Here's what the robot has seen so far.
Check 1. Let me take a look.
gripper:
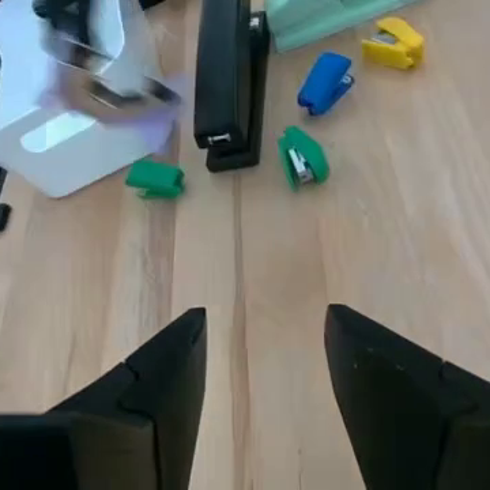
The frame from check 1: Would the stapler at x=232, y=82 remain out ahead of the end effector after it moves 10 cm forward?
Yes
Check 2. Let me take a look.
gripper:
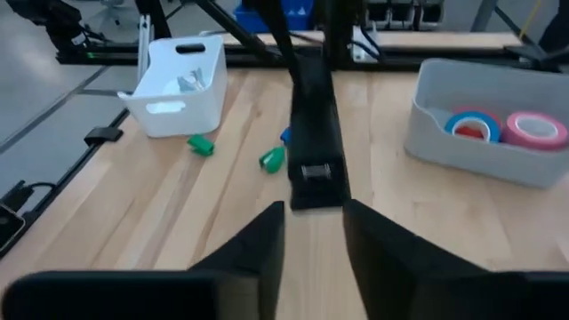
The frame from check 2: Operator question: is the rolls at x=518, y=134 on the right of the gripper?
Yes
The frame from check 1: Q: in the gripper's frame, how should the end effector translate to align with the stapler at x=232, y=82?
Left 0.5 cm / up 5.6 cm
